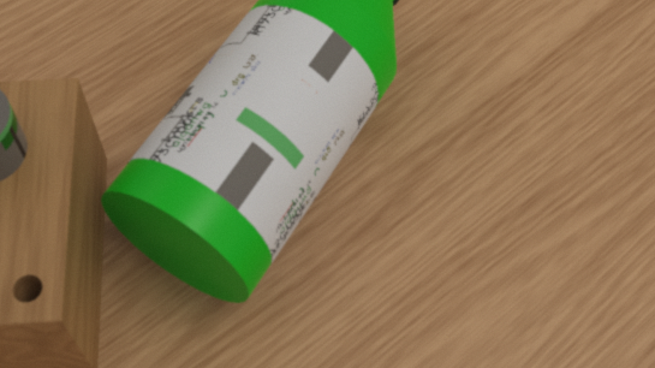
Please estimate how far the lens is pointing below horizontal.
63 degrees
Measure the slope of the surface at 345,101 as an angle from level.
56 degrees
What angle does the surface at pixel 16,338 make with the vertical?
0 degrees
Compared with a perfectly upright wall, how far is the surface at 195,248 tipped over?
0 degrees
